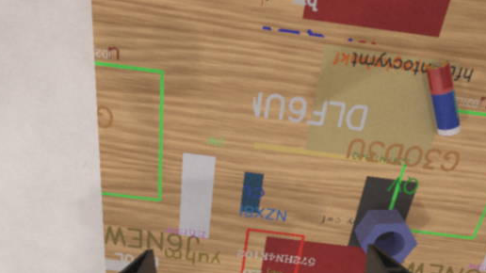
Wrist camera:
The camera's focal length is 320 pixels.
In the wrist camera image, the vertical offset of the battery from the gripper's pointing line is 6.4 cm up.
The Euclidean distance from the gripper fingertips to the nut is 13.2 cm.
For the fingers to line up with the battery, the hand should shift 12.5 cm right.
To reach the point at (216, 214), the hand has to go left.
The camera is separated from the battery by 21.9 cm.
